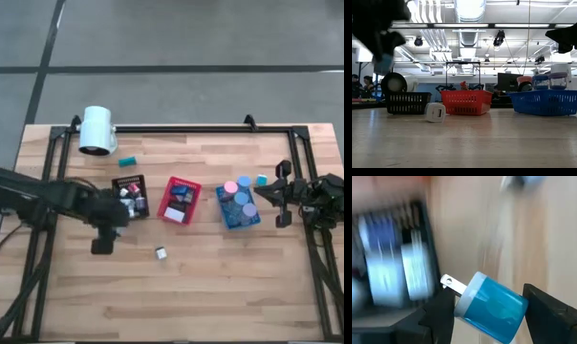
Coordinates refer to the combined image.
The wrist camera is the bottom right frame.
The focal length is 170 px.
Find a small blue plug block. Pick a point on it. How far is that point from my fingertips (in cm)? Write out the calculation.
Where the fingertips would meet: pixel (489, 291), depth ≈ 11.0 cm
Small blue plug block: pixel (489, 308), depth ≈ 8.5 cm
Forward = object depth - fingertip depth = 8.5 - 11.0 = -2.5 cm
Right of the fingertips ≈ -0.2 cm
Down from the fingertips ≈ 0.5 cm
Distance = √(forward² + right² + down²) = √((-2.5)² + (-0.2)² + 0.5²) = 2.6 cm
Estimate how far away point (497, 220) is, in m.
0.210
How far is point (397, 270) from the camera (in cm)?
17.8
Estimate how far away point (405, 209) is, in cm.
17.7
